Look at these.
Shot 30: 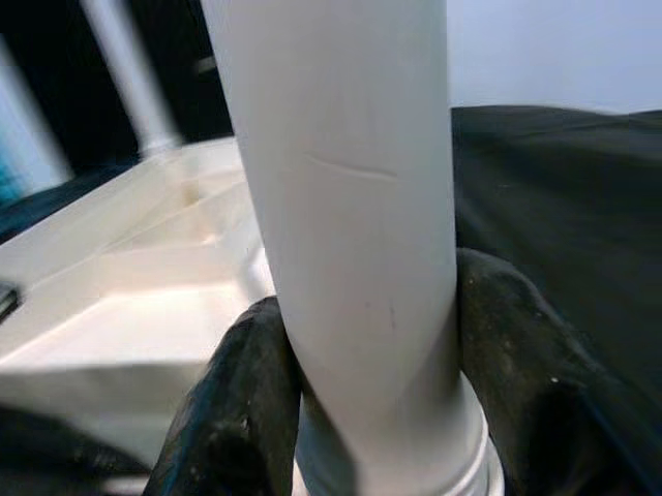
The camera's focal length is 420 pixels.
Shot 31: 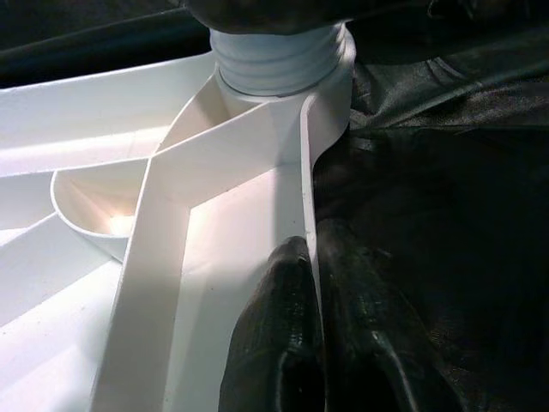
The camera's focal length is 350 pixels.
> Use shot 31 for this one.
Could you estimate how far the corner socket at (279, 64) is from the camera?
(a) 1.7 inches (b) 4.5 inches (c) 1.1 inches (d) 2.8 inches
(b) 4.5 inches
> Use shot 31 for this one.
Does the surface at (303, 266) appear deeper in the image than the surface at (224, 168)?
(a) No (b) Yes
(a) No
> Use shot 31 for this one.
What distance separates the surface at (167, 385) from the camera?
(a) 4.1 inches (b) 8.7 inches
(a) 4.1 inches
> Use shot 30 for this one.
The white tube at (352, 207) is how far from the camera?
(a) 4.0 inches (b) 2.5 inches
(b) 2.5 inches
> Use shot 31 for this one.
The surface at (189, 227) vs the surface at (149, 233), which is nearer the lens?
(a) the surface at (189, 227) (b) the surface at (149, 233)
(b) the surface at (149, 233)
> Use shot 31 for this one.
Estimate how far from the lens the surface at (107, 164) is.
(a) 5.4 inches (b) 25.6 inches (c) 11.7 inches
(a) 5.4 inches
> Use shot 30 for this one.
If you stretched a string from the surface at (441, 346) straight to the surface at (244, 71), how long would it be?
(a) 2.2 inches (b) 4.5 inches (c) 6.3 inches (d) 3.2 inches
(a) 2.2 inches
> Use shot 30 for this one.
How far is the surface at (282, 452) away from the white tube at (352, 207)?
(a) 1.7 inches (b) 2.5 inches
(a) 1.7 inches
